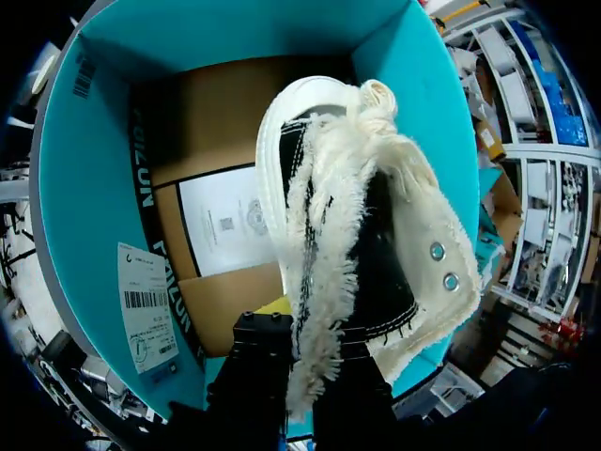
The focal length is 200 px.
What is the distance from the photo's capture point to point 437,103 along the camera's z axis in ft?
0.36

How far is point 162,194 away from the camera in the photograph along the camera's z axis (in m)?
0.19

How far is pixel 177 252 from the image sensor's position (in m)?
0.20

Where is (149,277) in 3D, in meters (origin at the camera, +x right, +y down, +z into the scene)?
(-0.146, 0.052, 0.145)

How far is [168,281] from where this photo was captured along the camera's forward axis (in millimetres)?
182

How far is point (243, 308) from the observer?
0.23 m

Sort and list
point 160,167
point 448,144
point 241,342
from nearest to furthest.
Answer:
1. point 241,342
2. point 448,144
3. point 160,167

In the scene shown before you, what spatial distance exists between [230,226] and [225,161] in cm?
7.3

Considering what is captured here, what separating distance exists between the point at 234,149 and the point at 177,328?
21.4cm

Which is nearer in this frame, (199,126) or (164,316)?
(164,316)

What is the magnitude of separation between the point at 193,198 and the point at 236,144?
0.08m

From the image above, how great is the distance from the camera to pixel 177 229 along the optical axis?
19.8 cm

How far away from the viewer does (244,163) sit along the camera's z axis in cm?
20.5

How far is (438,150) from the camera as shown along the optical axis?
12.5 centimetres

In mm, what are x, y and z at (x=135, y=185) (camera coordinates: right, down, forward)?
(-164, -37, 143)

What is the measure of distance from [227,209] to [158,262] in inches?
3.88

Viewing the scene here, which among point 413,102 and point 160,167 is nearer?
point 413,102
